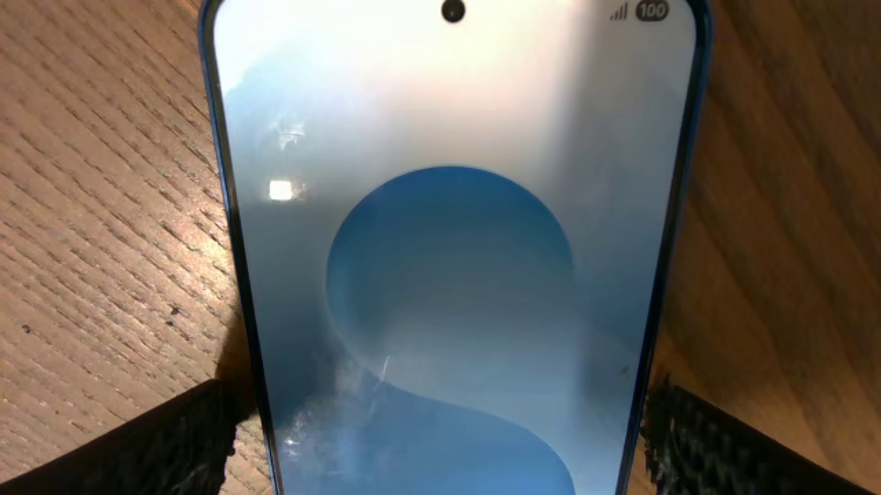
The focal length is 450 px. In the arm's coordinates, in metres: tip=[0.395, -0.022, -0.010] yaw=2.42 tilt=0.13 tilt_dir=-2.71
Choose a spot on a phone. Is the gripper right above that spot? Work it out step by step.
Phone: at (454, 135)
Where the gripper would land: (439, 406)
Gap right in the image ≈ 0.001 m
Gap up in the image ≈ 0.057 m
Image right, in the arm's axes = (cos(yaw), sin(yaw)) = (cos(2.42), sin(2.42)) = (-0.751, 0.661)
Image up, in the arm's axes = (-sin(yaw), cos(yaw)) = (-0.661, -0.751)
Move = gap right * image right + gap up * image up = 0.001 * (-0.751, 0.661) + 0.057 * (-0.661, -0.751) = (-0.038, -0.042) m
Goal = tip + move = (0.395, -0.022) + (-0.038, -0.042) = (0.357, -0.064) m
Distance to move = sqrt((-0.038)^2 + (-0.042)^2) = 0.057 m
Lined up (within 0.02 m)? 0.057 >= 0.02, so no
